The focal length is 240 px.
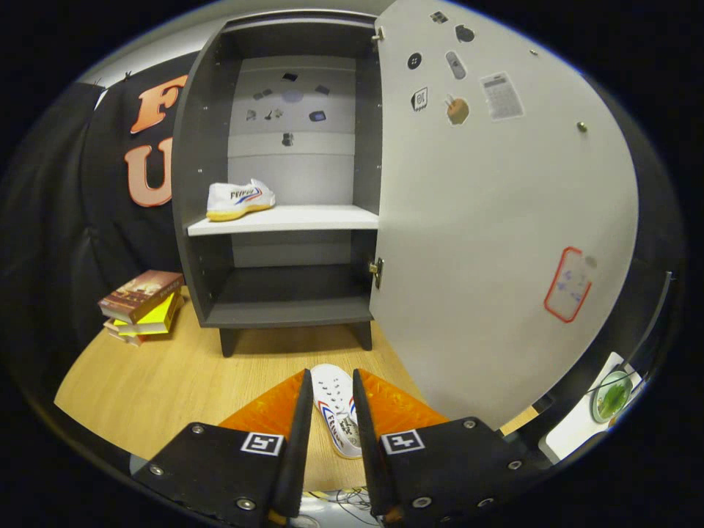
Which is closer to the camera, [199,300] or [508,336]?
[508,336]

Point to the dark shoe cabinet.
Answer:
[202, 184]

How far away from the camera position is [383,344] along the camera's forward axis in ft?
1.77

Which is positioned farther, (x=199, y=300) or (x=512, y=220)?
(x=199, y=300)

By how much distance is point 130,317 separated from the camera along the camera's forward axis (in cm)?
38.1

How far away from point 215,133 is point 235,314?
0.47m

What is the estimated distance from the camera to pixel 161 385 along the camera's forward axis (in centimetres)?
30.9

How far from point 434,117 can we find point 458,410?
37.5 centimetres

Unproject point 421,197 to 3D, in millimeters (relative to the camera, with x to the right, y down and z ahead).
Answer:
(85, -93, 275)

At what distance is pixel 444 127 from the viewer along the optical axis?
0.657 ft

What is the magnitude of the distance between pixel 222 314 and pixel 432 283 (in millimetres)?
385

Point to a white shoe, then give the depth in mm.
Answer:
(339,411), 293 mm

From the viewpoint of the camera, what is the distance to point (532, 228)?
0.439ft

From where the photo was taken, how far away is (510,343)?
157 millimetres

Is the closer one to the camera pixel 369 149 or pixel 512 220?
pixel 512 220

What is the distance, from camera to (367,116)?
468 millimetres

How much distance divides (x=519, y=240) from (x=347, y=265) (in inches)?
22.93

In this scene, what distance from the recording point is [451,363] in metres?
0.23

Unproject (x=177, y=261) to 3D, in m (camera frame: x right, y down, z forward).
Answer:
(-0.676, -0.019, 0.762)
